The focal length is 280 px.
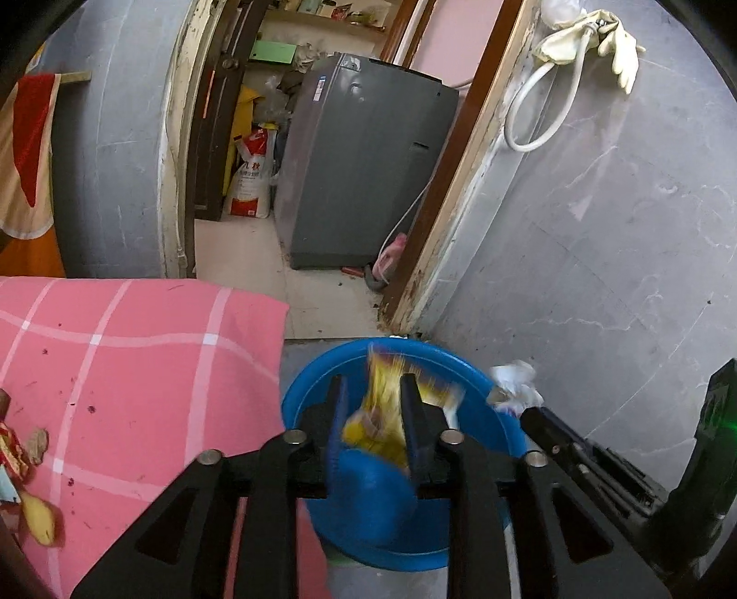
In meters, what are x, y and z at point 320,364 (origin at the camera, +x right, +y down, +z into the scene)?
(-0.054, 0.059, 0.303)

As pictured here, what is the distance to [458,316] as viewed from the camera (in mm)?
892

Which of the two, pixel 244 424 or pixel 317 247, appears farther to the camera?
pixel 317 247

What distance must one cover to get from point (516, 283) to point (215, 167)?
1.351 metres

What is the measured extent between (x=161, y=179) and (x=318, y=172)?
560 millimetres

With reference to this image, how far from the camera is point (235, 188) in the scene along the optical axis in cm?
125.9

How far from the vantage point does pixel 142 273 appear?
0.527 metres

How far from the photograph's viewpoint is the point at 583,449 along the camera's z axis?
0.112 m

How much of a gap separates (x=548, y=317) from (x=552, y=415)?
21.29 inches

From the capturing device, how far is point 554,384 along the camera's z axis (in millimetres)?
552

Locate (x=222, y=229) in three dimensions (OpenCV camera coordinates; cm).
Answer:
(-71.9, -39.6, 121.2)

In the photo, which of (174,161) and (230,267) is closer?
(174,161)

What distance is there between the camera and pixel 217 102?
862mm

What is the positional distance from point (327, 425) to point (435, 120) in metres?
1.112

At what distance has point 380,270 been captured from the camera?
1.156 m

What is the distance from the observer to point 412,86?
2.450 ft

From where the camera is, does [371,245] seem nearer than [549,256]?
No
